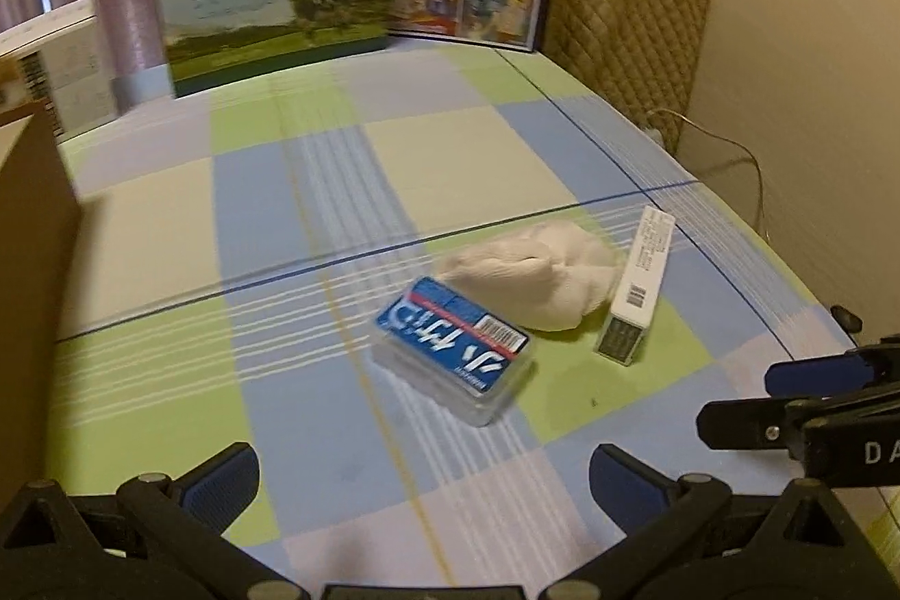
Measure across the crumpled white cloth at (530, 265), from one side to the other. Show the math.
Real size: about 6.8 cm
Edge pixels: (504, 319), (554, 219)
Size in the image = sqrt((554 - 504)^2 + (319 - 219)^2) = 112 px
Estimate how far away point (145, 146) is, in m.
0.438
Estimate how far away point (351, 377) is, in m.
0.295
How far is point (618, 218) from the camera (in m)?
0.408
